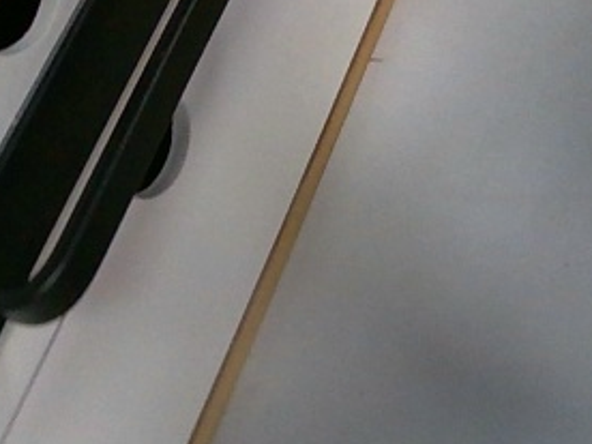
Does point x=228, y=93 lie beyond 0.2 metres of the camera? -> yes
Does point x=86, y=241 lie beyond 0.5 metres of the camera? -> no
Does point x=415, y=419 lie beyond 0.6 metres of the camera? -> no
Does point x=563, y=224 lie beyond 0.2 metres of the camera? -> yes
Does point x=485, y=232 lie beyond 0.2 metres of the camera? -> yes
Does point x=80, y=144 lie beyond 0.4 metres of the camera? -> no
